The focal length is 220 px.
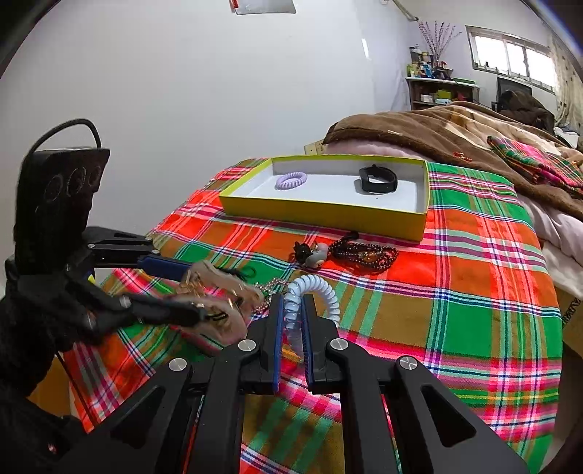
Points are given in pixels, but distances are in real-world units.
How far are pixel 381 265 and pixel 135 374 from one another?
25.2 cm

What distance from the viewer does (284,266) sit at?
22.1cm

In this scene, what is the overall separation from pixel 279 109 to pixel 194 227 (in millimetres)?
1005

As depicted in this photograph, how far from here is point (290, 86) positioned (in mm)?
1012

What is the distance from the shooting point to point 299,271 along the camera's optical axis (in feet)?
0.682

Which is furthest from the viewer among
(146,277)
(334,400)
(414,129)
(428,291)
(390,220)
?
(414,129)

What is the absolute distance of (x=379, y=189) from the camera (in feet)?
0.905

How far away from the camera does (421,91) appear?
5.212 feet

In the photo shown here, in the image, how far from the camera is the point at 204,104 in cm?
81.2

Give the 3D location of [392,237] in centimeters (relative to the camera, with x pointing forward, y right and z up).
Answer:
(21.6, 10.7, 0.8)

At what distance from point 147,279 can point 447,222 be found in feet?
1.251

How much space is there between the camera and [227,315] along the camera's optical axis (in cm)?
13.8

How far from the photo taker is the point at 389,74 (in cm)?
139.3

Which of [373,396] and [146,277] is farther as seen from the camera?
[146,277]

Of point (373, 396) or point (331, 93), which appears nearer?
point (373, 396)

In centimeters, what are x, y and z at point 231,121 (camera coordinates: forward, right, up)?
(93.1, -27.6, 58.9)

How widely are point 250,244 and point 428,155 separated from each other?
16.98 inches
